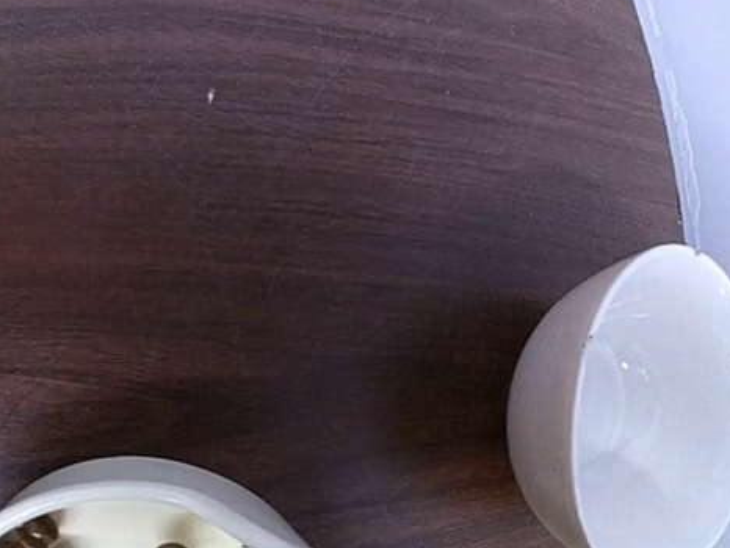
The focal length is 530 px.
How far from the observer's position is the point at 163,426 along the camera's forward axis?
0.492ft

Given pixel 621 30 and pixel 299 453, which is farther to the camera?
pixel 621 30

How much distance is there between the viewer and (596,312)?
14.2 cm

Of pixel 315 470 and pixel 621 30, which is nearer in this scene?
pixel 315 470

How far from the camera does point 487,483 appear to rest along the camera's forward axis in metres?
0.190

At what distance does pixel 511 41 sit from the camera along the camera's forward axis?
231 mm

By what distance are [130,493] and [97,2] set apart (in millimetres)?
165

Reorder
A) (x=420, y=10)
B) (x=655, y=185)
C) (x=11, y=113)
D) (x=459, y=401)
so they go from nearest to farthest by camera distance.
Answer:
(x=11, y=113) < (x=459, y=401) < (x=420, y=10) < (x=655, y=185)

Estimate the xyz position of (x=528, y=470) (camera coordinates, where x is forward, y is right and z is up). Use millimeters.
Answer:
(155, 52, -61)

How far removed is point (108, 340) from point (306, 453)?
0.238ft

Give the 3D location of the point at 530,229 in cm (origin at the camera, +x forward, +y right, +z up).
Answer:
(21.6, 6.9, 1.9)

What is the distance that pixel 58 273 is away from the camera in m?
0.144

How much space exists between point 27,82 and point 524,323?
206mm

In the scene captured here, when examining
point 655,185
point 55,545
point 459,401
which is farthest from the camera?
point 655,185

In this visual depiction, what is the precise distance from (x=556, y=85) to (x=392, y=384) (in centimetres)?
16.6

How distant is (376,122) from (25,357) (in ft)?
0.480

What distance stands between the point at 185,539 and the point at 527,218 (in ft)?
0.577

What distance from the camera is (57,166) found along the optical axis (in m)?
0.148

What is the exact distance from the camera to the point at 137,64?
163mm

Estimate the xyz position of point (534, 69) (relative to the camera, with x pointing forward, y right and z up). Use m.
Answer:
(0.234, 0.082, 0.098)

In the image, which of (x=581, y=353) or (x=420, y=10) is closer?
(x=581, y=353)

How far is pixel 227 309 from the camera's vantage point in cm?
16.4

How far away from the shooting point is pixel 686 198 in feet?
0.985
